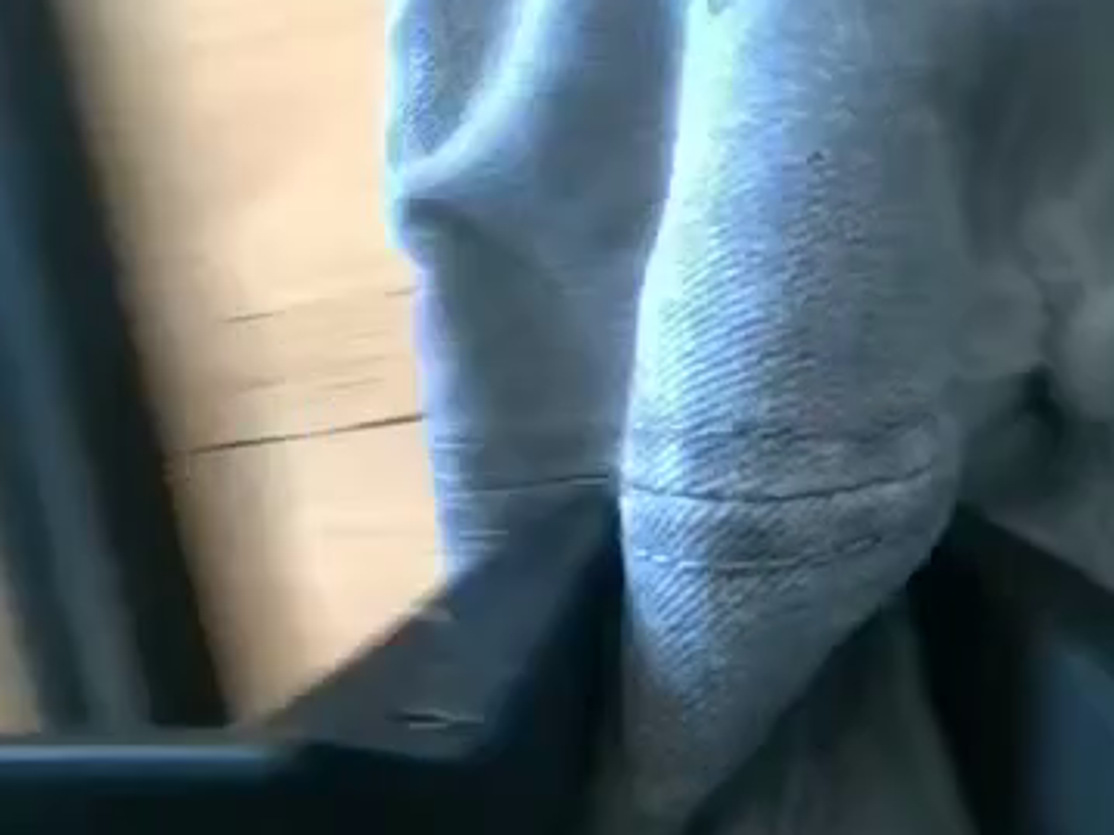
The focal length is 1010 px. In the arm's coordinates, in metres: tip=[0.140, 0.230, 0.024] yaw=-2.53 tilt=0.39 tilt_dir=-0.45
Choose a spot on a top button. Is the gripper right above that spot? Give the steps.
Top button: pixel (1103, 343)
Going straight down, the gripper lands at: (783, 546)
Error right in the picture ≈ 0.036 m
Error up in the picture ≈ 0.021 m
Picture right, in the arm's axes = (cos(yaw), sin(yaw)) = (cos(-2.53), sin(-2.53)) = (-0.819, -0.574)
Picture up, in the arm's axes = (-sin(yaw), cos(yaw)) = (0.574, -0.819)
Move = error right × picture right + error up × picture up = 0.036 × (-0.819, -0.574) + 0.021 × (0.574, -0.819) = (-0.017, -0.038) m
Target = tip + move = (0.140, 0.230) + (-0.017, -0.038) = (0.123, 0.192) m
Length of the move = √((-0.017)² + (-0.038)²) = 0.042 m
Lined up (within 0.02 m)? 0.042 ≥ 0.02, so no
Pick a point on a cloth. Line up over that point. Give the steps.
Cloth: pixel (761, 640)
Going straight down, the gripper lands at: (783, 546)
Error right in the picture ≈ 0.001 m
Error up in the picture ≈ -0.002 m
Picture right, in the arm's axes = (cos(yaw), sin(yaw)) = (cos(-2.53), sin(-2.53)) = (-0.819, -0.574)
Picture up, in the arm's axes = (-sin(yaw), cos(yaw)) = (0.574, -0.819)
Move = error right × picture right + error up × picture up = 0.001 × (-0.819, -0.574) + (-0.002) × (0.574, -0.819) = (-0.002, 0.001) m
Target = tip + move = (0.140, 0.230) + (-0.002, 0.001) = (0.138, 0.231) m
Length of the move = √((-0.002)² + 0.001²) = 0.002 m
Lined up before the move (within 0.02 m)? 0.002 < 0.02, so yes
